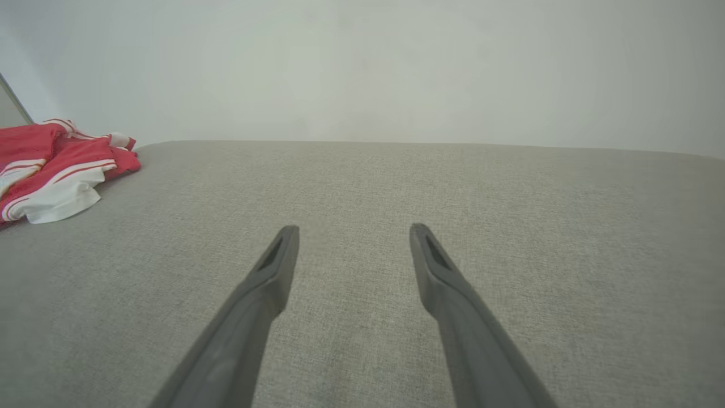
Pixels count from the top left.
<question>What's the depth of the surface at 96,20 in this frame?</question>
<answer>approximately 64.0 centimeters</answer>
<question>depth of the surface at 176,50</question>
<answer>approximately 63.2 centimeters</answer>
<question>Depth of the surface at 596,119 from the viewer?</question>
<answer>approximately 48.1 centimeters</answer>
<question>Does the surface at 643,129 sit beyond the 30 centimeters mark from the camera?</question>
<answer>yes</answer>
